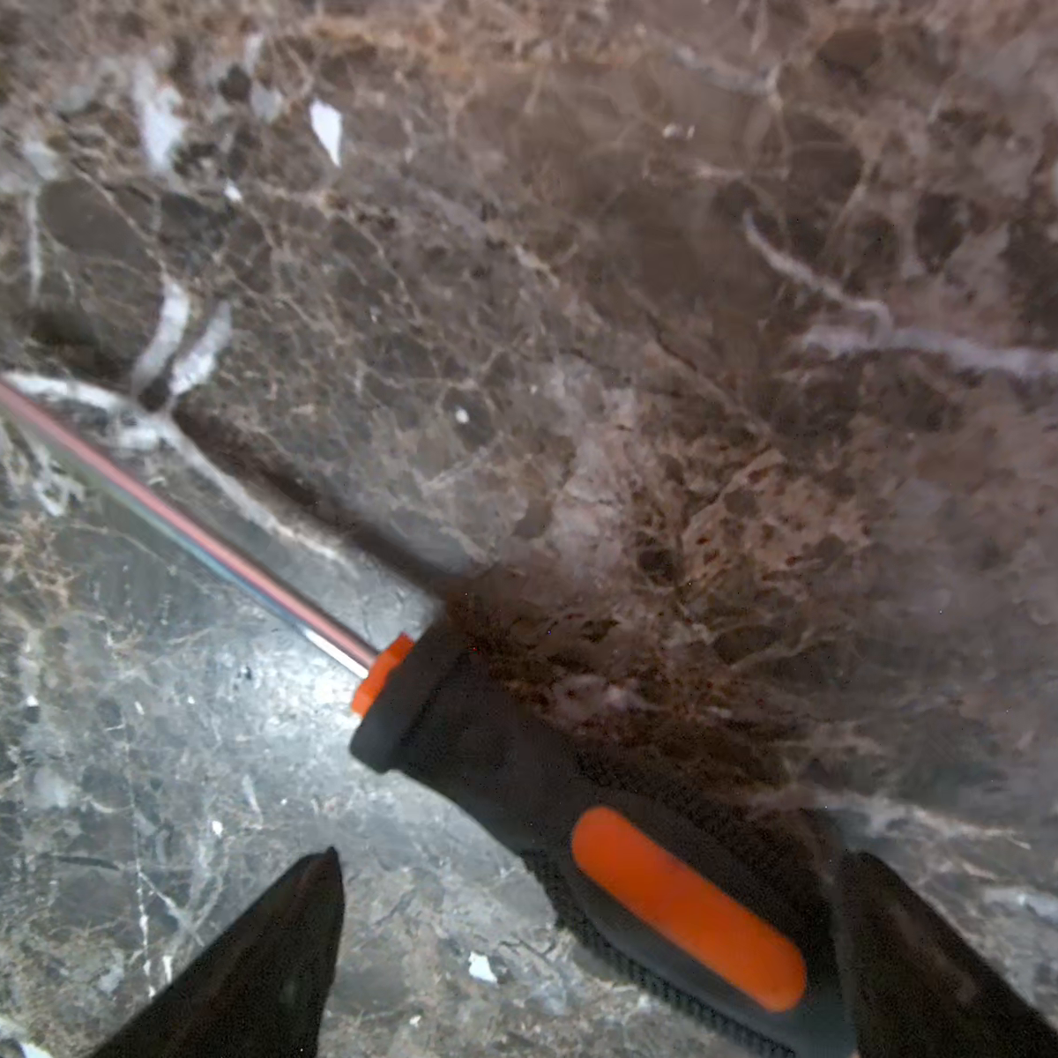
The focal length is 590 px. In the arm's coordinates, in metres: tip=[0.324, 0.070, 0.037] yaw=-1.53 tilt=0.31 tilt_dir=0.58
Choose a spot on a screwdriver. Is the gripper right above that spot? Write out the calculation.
Screwdriver: at (673, 887)
Spot straight below the gripper: (575, 880)
Gap right in the image ≈ 0.015 m
Gap up in the image ≈ -0.001 m
Image right, in the arm's axes = (cos(yaw), sin(yaw)) = (cos(-1.53), sin(-1.53)) = (0.041, -0.999)
Image up, in the arm's axes = (-sin(yaw), cos(yaw)) = (0.999, 0.041)
Move = gap right × image right + gap up × image up = 0.015 × (0.041, -0.999) + (-0.001) × (0.999, 0.041) = (0.000, -0.015) m
Goal = tip + move = (0.324, 0.070) + (0.000, -0.015) = (0.324, 0.055) m
Distance to move = √(0.000² + (-0.015)²) = 0.015 m
Lined up (within 0.02 m)? 0.015 < 0.02, so yes
